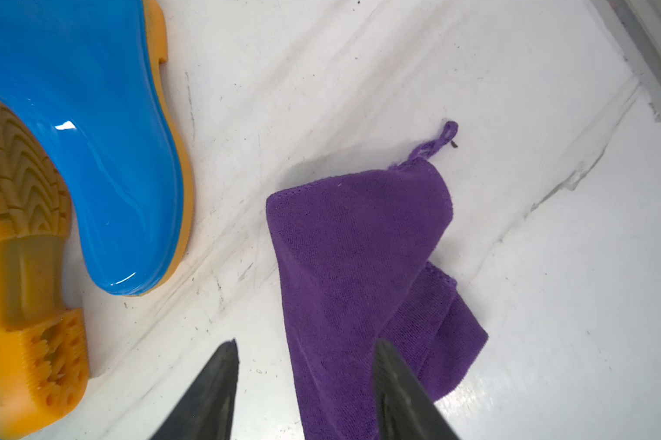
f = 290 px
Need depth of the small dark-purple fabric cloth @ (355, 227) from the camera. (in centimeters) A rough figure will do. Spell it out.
sixteen centimetres

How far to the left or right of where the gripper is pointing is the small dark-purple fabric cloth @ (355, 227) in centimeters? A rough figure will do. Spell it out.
three centimetres to the right

